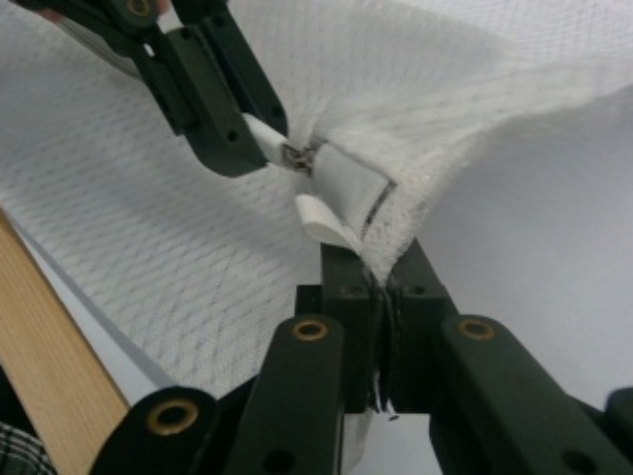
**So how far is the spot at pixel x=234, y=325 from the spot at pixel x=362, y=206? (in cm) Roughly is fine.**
8

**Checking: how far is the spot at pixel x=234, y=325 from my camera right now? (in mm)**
154

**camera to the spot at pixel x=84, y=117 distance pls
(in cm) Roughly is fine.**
21

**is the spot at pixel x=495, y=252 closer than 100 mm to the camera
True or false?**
false

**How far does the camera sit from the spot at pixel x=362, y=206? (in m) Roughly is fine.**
0.09

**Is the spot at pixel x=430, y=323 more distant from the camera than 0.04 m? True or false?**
true

